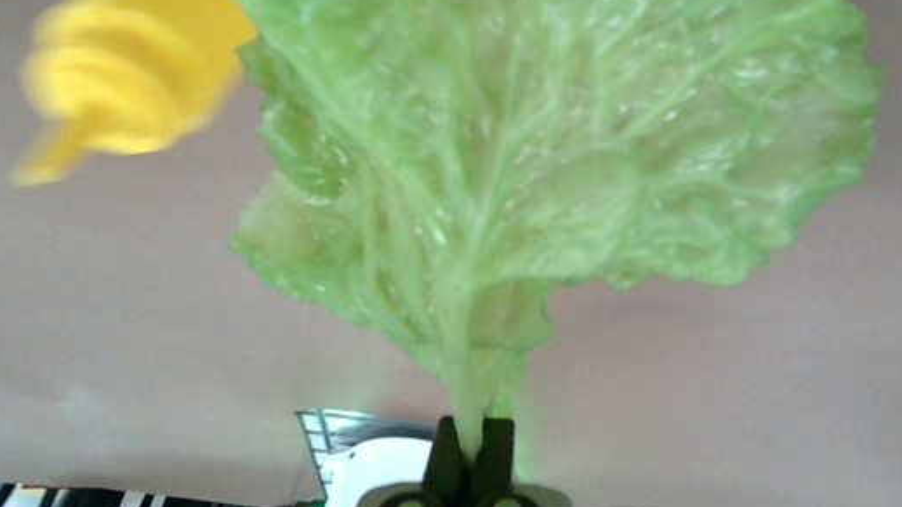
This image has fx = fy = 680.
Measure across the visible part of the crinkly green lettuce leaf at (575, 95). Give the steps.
Actual span ≈ 11.5 cm
Opposite edges: (262, 131), (867, 63)
Apparent span = √((867 - 262)² + (131 - 63)²) = 609 px
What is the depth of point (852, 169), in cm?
12.8
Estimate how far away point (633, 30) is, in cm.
11.2
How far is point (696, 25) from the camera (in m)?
0.113
